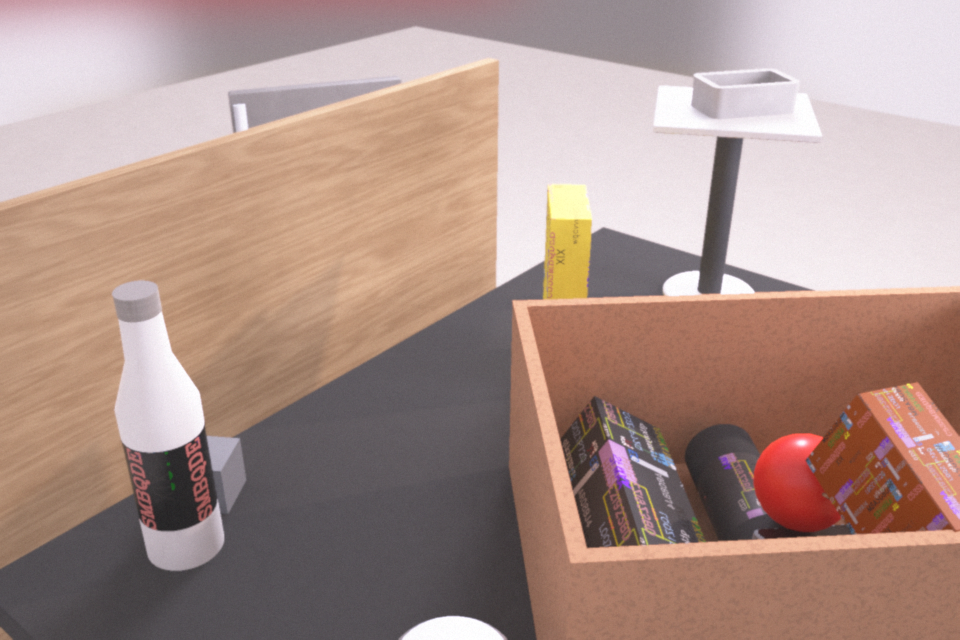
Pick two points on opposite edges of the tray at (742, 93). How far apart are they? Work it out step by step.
Real span: about 11.0 cm
Opposite edges: (691, 97), (797, 90)
Span in the image = sqrt((797 - 691)^2 + (97 - 90)^2) = 106 px
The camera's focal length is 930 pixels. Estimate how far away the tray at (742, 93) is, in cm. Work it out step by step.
Distance = focal length * real span / span in the image = 930 * 11.0 / 106 = 96.5 cm
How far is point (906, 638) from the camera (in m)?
0.546
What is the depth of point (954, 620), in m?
0.541
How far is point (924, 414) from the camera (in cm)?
57.4
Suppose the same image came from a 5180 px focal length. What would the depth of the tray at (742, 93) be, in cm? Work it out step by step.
Distance = focal length * real span / span in the image = 5180 * 11.0 / 106 = 537.5 cm
